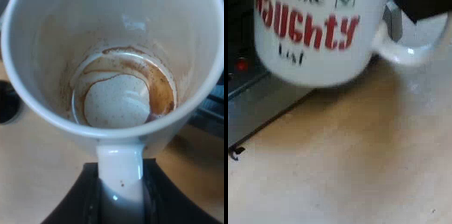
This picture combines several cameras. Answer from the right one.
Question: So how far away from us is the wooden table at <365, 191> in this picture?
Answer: 41.2 centimetres

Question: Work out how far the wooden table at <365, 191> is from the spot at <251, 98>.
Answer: 11.5 centimetres

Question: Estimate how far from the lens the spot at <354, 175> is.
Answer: 42.0 centimetres

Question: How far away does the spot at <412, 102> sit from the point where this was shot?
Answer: 47.1 centimetres

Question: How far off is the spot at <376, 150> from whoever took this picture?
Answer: 43.6 centimetres

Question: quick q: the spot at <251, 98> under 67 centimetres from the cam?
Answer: yes

